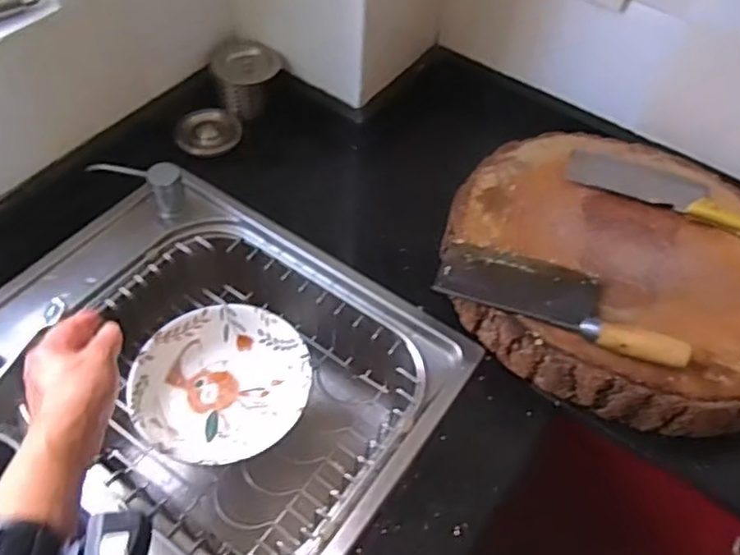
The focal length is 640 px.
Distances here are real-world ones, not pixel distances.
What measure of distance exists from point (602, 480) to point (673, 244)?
0.82 meters

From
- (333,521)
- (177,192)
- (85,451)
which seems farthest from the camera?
(177,192)

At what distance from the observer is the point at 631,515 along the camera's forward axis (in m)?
1.30

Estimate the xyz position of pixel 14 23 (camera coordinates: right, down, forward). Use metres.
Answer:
(-0.342, -0.245, 0.629)

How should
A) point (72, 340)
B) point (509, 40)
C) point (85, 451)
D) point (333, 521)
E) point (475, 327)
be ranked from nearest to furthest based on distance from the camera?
1. point (85, 451)
2. point (72, 340)
3. point (333, 521)
4. point (475, 327)
5. point (509, 40)

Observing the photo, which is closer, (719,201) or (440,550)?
(440,550)

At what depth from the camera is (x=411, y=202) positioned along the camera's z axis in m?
0.82

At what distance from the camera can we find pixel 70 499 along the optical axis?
15.62 inches

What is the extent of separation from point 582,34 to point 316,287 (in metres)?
0.44

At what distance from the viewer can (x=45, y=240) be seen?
731 millimetres

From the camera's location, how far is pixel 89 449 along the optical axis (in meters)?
0.43

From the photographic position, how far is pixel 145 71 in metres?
0.78

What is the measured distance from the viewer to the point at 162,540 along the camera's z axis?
54.0 cm

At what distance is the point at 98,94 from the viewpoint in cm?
74.3

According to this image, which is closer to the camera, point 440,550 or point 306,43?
point 440,550

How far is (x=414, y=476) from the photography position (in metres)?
0.58

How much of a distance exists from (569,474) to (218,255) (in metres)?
0.95

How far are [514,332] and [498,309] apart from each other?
2.7 cm

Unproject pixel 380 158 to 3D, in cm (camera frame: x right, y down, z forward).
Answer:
(1.4, -15.3, 82.7)

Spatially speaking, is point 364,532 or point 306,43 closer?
point 364,532

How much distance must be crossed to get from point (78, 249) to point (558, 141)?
574 millimetres

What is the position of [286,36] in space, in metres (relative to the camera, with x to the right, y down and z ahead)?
(-0.106, -0.305, 0.817)

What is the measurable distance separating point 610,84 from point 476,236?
0.30 m
